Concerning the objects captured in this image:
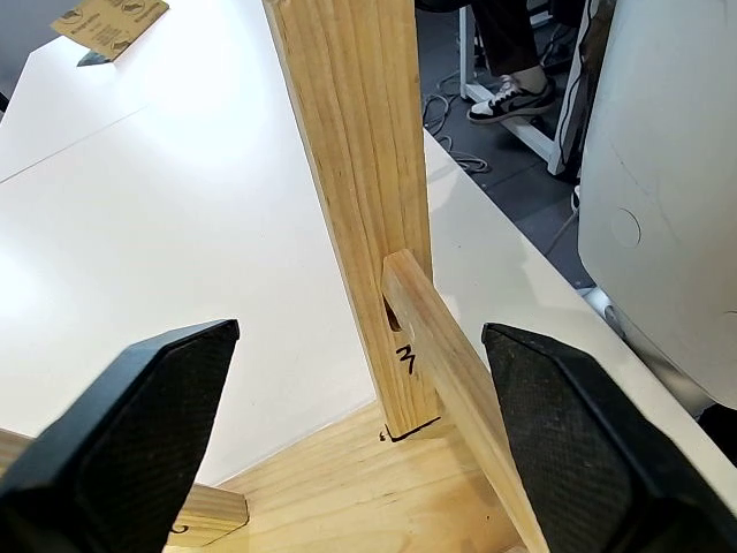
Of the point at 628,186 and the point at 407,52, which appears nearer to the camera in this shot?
the point at 407,52

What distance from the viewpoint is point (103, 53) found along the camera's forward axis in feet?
2.373

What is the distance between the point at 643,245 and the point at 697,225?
0.103 ft

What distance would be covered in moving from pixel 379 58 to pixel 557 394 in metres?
0.094

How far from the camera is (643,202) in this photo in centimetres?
16.2

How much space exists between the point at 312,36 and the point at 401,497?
219 millimetres

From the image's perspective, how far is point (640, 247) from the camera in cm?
17.3

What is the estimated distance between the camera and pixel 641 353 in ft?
0.760

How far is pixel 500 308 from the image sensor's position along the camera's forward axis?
0.272m

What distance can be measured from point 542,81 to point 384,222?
137.0 centimetres

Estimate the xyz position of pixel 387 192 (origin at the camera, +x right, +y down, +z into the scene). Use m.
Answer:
(0.007, -0.037, 0.120)

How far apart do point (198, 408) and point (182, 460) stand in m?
0.011

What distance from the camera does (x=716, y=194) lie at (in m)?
0.128

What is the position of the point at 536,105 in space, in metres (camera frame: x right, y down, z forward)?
(0.563, -0.659, 1.177)

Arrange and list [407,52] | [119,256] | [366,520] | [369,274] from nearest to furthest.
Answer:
[407,52] → [369,274] → [366,520] → [119,256]

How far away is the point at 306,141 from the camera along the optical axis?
10.5 centimetres

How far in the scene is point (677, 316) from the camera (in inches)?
6.76

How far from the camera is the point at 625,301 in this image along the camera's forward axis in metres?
0.202

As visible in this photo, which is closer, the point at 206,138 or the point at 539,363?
the point at 539,363

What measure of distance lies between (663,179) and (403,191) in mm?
116

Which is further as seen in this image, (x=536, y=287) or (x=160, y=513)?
(x=536, y=287)

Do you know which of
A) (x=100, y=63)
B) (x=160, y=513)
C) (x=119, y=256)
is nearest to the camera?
(x=160, y=513)

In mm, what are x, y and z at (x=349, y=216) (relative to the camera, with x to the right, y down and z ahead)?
(-7, -30, 121)
